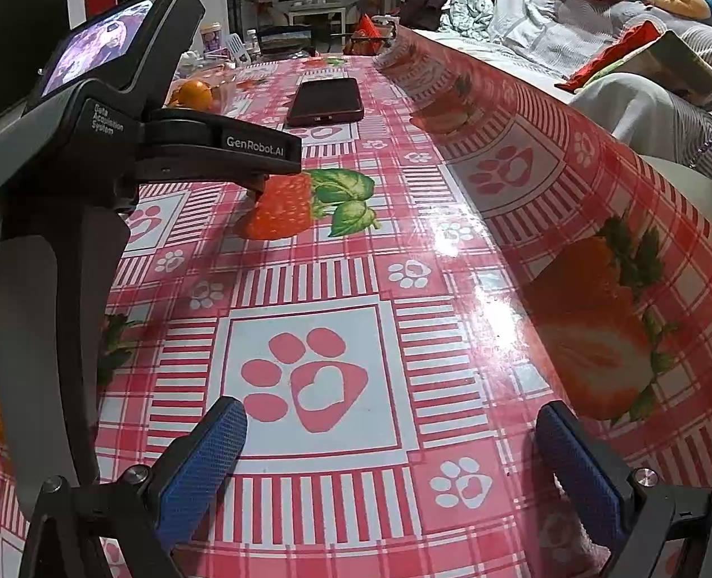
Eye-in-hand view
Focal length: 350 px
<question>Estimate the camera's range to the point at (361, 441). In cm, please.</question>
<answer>10.5 cm.</answer>
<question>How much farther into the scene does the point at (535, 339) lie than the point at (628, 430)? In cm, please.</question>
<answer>3.9 cm.</answer>
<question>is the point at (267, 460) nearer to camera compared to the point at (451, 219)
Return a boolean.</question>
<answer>True</answer>
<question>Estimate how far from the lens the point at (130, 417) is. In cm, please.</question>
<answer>11.2 cm.</answer>
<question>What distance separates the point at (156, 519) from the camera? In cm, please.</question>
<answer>5.2 cm.</answer>
